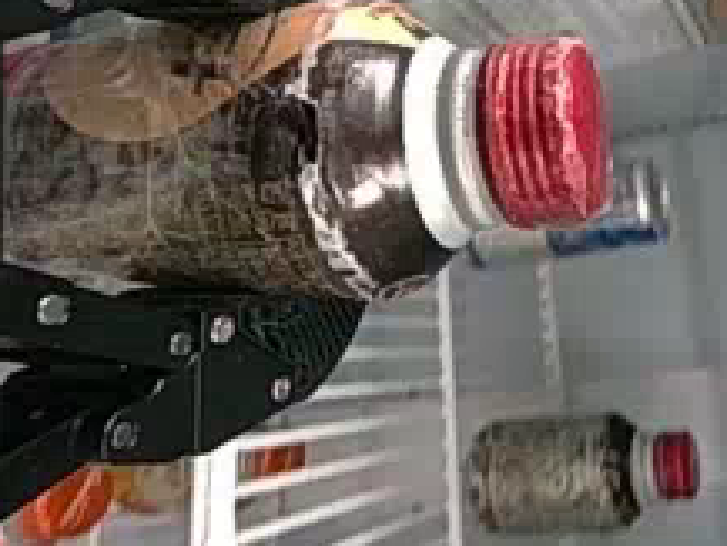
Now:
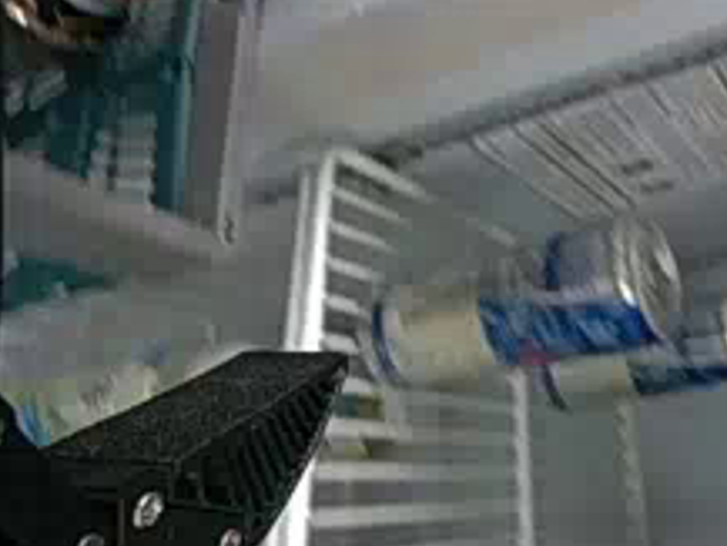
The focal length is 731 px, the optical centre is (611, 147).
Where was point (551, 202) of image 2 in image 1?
hidden
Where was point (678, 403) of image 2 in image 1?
[593, 267]
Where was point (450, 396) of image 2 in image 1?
hidden
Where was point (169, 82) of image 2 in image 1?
moved
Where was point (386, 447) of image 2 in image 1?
hidden
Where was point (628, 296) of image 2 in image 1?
hidden
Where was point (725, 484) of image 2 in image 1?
[634, 337]
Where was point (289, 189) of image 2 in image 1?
hidden
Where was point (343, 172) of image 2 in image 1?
hidden
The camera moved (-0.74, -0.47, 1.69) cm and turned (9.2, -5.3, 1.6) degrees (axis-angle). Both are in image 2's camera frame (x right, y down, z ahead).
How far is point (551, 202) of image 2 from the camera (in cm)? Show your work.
In image 1: hidden, so can't triangulate
Depth by eye ~ 44.5 cm
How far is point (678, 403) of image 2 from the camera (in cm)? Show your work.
In image 1: (593, 267)
Lens distortion: small
Without the rotation = (593, 267) rotated by (-9.2, 5.3, -1.6) degrees = (667, 392)
Disparity in x = 667 - 678 = -11 px
Pixels from centre = 667 - 611 = 56 px
Depth = (focal length * move right - pixels from centre * move ahead) / disparity = (731 * (-0.74) - 56 * 1.69) / (-11) = (-540.94 - 94.64) / (-11) = -635.58 / (-11) = 57.8 cm
